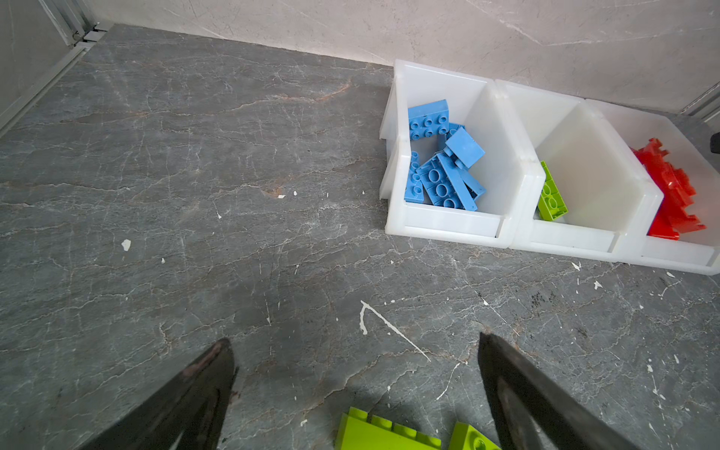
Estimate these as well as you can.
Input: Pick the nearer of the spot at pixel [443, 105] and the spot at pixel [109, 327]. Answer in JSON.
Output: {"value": "spot at pixel [109, 327]"}
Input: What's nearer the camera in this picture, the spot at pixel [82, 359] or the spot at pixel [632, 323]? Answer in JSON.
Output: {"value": "spot at pixel [82, 359]"}
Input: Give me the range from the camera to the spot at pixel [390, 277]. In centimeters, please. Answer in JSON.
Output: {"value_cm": 23.2}
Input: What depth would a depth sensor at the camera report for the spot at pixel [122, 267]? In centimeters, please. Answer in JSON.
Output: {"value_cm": 20.0}
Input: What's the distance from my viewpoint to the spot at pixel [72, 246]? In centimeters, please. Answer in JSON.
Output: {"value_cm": 20.2}
